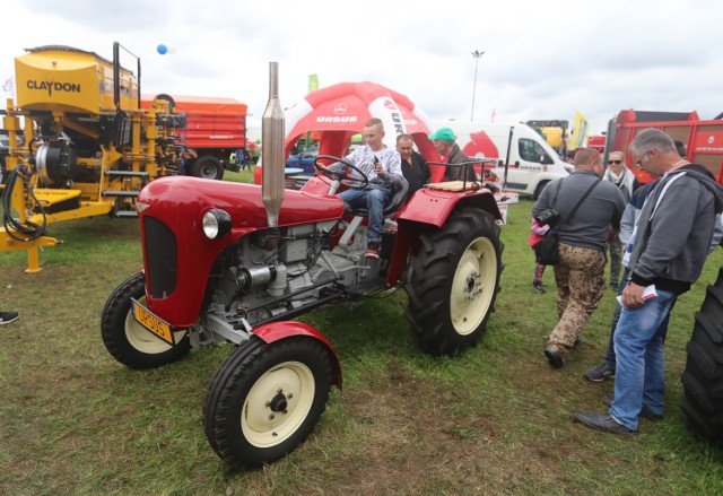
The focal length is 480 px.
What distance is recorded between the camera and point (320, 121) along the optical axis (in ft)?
26.2

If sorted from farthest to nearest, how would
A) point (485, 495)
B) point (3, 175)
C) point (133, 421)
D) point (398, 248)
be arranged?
1. point (3, 175)
2. point (398, 248)
3. point (133, 421)
4. point (485, 495)

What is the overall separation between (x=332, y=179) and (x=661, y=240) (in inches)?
81.4

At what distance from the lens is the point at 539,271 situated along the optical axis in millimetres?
5105

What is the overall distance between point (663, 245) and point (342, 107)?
21.0 ft

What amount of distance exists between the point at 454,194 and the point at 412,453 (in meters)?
1.77

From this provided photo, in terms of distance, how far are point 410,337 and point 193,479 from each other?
73.4 inches

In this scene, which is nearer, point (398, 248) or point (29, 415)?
point (29, 415)

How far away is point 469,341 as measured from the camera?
3.51 m

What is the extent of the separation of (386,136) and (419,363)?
4584mm

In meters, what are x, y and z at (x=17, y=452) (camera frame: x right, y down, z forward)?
(-1.65, 0.98, 2.28)

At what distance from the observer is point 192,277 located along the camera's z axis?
234 centimetres

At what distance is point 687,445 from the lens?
2457 mm

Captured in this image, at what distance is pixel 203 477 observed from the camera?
7.06 feet

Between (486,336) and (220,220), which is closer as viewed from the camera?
(220,220)

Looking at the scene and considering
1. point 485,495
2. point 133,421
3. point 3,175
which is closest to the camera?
point 485,495

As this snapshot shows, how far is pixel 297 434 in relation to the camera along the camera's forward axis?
2.34m

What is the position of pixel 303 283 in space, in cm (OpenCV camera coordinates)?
(-36, 22, 293)

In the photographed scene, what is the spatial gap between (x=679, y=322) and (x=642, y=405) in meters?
1.91

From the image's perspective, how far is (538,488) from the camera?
7.09 ft

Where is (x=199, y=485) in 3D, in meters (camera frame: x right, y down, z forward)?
(-0.72, 1.05, 2.11)

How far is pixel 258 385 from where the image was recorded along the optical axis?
2178 millimetres
